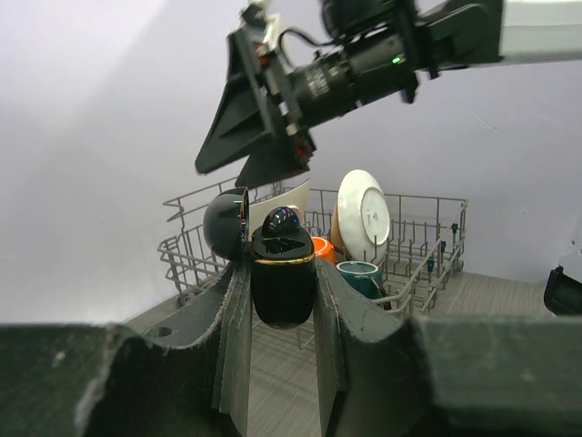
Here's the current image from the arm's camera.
depth excess of pixel (125, 146) over pixel (239, 153): 430 mm
pixel (303, 368) z distance from camera: 556 mm
pixel (344, 289) camera range: 105 mm
Euclidean pixel (239, 153)–pixel (413, 17): 184 mm
distance from pixel (292, 374) to pixel (344, 289): 490 mm
pixel (292, 374) distance to camera: 545 mm
